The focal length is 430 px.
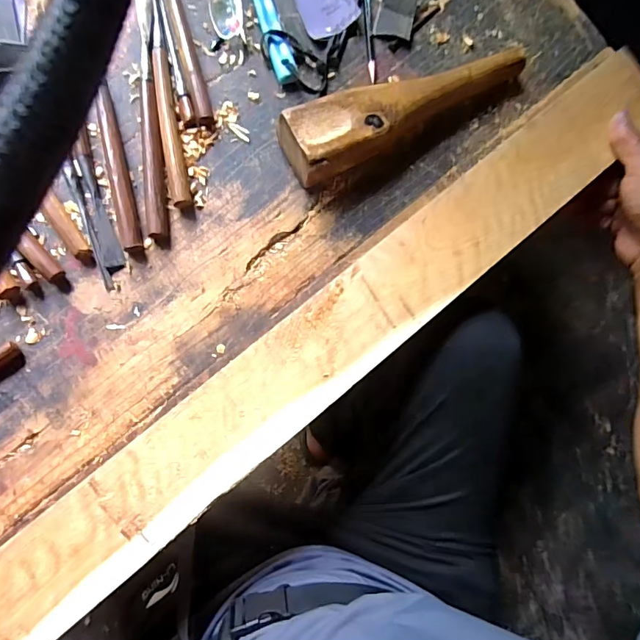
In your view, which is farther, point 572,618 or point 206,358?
point 572,618

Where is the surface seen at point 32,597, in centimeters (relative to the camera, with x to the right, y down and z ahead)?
(-21.9, 21.0, 29.7)

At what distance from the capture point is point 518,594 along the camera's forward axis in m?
0.923

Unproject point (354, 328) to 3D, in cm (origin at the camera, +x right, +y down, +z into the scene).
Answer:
(2.8, 0.9, 37.3)

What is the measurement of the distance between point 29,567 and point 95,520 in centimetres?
5.7

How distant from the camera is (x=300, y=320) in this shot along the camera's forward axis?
1.192 ft

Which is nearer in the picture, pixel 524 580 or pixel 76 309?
pixel 76 309

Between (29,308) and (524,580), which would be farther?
(524,580)

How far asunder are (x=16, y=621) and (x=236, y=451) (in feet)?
0.673

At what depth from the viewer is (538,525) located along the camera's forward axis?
0.959 metres

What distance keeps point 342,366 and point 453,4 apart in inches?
17.31

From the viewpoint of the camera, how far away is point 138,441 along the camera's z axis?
0.325 meters

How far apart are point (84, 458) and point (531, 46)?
0.648 m

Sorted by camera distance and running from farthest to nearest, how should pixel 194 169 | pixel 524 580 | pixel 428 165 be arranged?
pixel 524 580 → pixel 428 165 → pixel 194 169

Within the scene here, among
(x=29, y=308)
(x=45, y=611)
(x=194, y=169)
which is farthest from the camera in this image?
(x=194, y=169)

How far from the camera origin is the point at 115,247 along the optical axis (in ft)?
1.305

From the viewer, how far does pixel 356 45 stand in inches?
19.10

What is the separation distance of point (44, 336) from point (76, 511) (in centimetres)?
16.4

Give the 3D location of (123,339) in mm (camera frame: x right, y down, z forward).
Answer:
(-188, 19, 392)

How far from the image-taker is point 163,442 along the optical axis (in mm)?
329

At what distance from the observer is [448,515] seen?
0.447 m

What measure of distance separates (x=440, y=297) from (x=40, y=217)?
0.377m

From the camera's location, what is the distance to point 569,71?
0.535m
